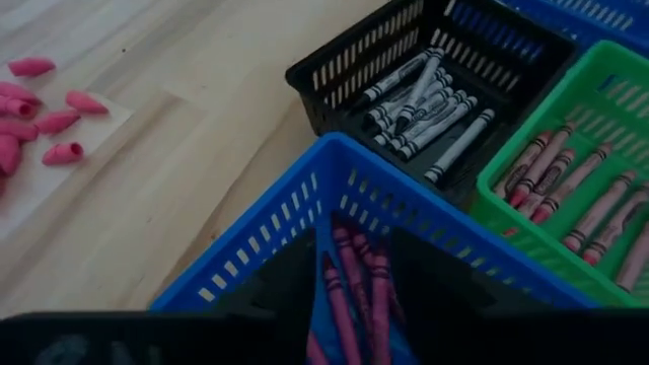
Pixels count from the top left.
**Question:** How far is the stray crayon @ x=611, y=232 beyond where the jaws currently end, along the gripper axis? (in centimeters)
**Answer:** 7.5 cm

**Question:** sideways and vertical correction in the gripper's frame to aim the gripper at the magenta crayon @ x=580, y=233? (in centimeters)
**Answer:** Right 13.9 cm, down 3.7 cm

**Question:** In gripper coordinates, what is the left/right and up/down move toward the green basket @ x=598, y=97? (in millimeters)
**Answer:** Right 170 mm, up 37 mm

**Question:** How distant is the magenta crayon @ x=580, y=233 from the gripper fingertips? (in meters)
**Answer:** 0.162 m

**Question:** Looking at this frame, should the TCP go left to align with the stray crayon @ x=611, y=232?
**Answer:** No

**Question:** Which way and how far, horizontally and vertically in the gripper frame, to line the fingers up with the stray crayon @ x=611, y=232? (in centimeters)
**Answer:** Right 15.9 cm, down 3.7 cm

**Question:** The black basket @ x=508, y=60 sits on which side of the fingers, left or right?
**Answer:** Right

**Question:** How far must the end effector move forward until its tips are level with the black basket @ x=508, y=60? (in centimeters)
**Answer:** 15.3 cm

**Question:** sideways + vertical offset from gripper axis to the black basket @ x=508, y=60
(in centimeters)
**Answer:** Right 11.9 cm, up 6.0 cm

